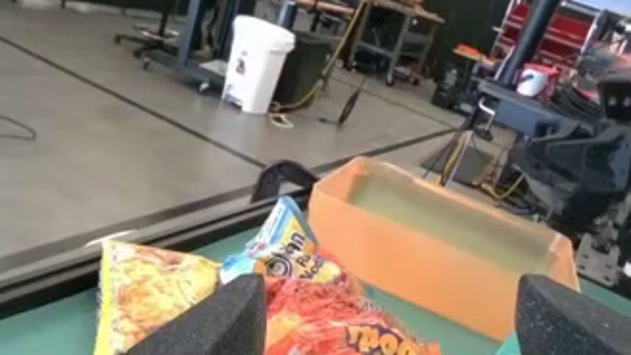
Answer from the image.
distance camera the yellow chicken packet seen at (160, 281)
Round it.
Somewhere near 40 centimeters.
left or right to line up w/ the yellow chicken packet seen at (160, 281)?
Left, judging by the image.
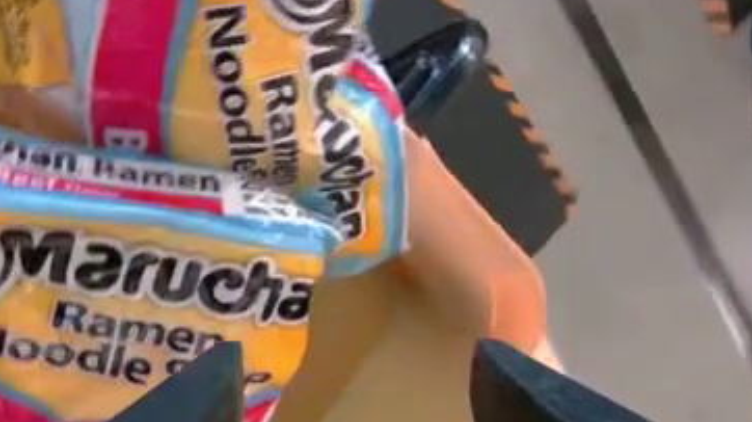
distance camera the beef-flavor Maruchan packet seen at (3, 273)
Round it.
Somewhere near 14 centimeters.
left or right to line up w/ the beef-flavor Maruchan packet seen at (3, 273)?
Left, judging by the image.
